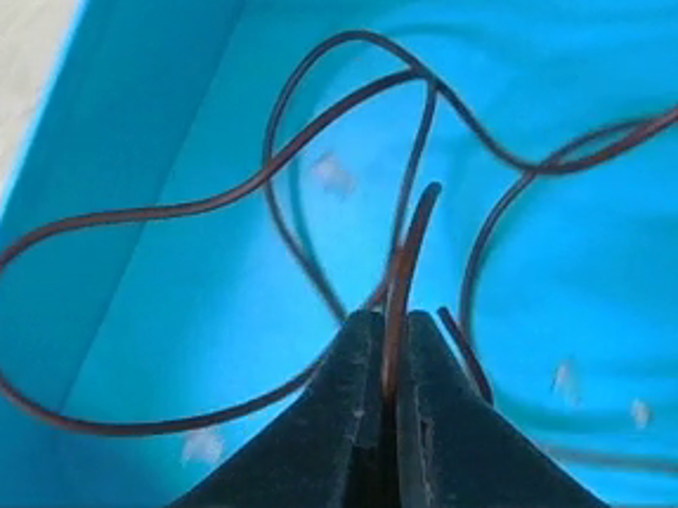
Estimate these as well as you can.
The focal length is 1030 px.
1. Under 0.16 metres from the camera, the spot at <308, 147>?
No.
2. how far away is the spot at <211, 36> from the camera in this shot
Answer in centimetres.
20.4 centimetres.
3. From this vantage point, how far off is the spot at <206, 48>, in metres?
0.206 metres.
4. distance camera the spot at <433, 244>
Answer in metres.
0.205 metres.
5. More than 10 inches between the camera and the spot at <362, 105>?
No.
